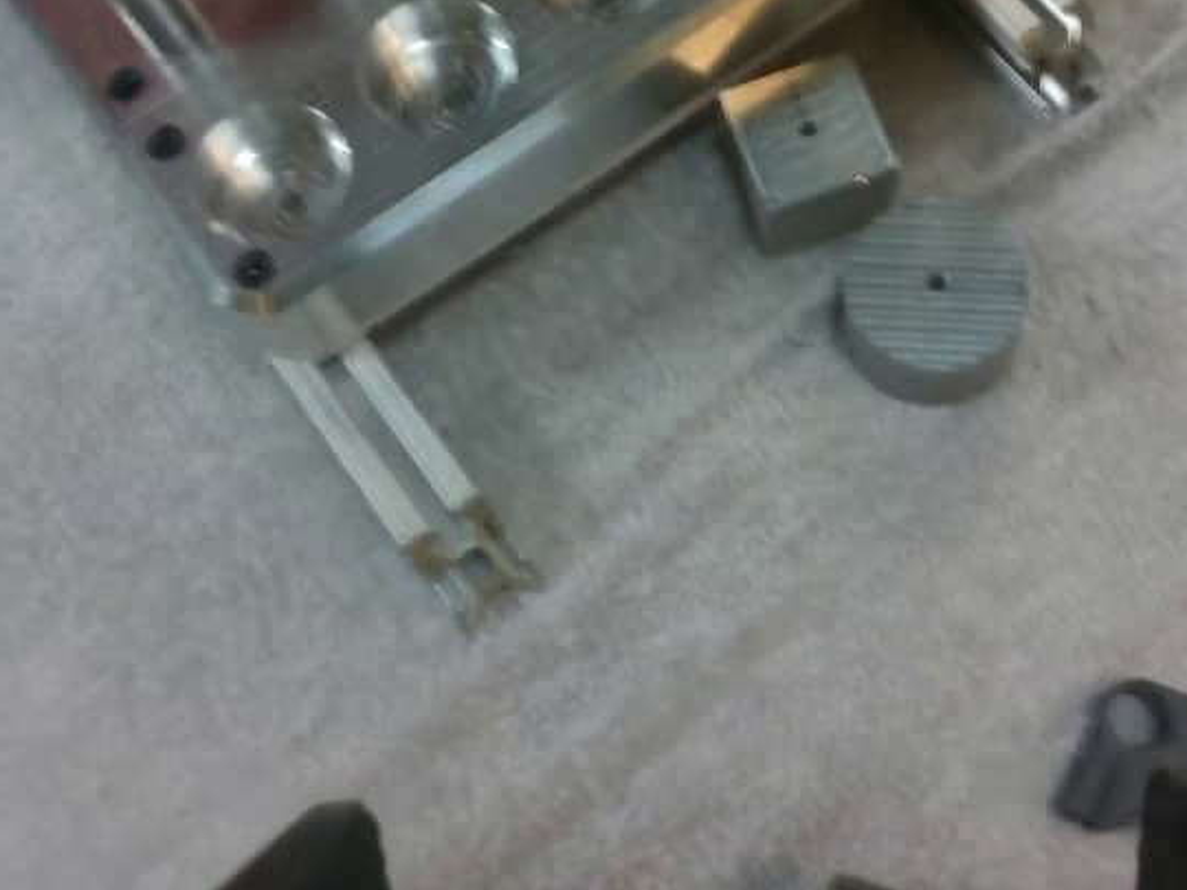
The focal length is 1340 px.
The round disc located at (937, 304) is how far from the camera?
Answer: 35.7cm.
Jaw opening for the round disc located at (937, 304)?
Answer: 5.1cm.
